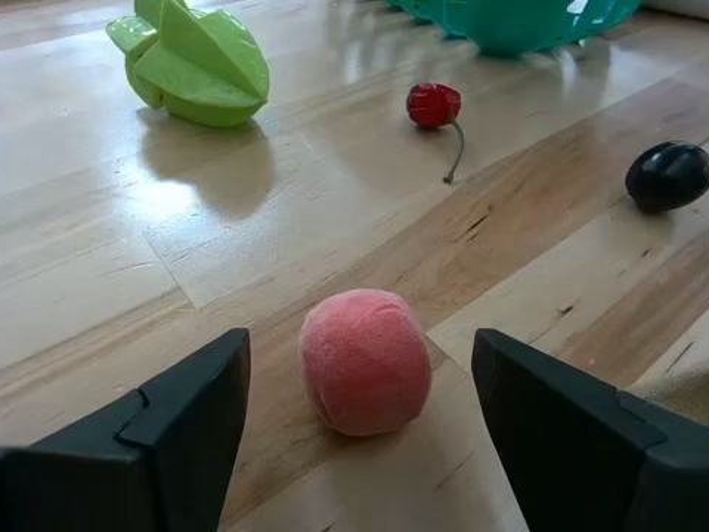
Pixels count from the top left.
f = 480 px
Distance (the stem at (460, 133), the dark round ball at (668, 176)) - 3.0 in
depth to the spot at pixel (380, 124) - 8.4 in
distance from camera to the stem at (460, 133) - 7.9 in
